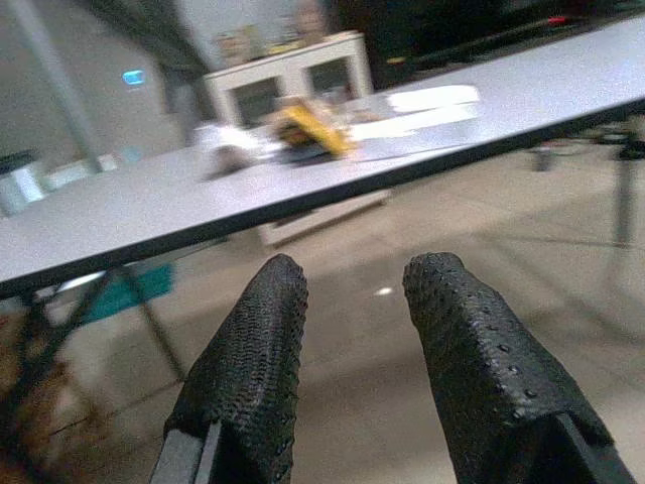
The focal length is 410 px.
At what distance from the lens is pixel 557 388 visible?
56 millimetres

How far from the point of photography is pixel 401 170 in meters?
0.485

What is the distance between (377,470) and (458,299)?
3.039ft

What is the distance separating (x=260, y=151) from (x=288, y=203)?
0.779 ft

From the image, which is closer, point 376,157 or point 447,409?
point 447,409

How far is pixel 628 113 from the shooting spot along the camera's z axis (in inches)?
19.54

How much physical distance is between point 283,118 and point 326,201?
164 mm

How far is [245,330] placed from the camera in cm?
6.7

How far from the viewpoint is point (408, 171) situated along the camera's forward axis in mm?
489

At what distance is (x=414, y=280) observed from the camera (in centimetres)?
9.1

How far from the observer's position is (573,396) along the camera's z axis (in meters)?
0.056

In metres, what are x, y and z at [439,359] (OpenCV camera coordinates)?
(0.022, 0.022, 0.077)

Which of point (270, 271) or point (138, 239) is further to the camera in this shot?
point (138, 239)

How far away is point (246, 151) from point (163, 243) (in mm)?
258

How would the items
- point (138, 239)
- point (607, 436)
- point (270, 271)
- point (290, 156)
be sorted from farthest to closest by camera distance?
point (290, 156) > point (138, 239) > point (270, 271) > point (607, 436)

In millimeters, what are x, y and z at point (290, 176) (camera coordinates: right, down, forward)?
(-46, -86, 556)

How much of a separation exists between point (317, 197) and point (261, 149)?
24.3cm

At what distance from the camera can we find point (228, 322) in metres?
0.074

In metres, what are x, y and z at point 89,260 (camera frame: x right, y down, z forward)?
(-0.265, 0.023, 0.458)

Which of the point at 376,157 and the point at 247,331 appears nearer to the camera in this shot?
the point at 247,331

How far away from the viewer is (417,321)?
94mm

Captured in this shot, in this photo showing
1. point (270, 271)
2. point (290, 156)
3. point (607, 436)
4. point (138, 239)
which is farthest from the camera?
point (290, 156)
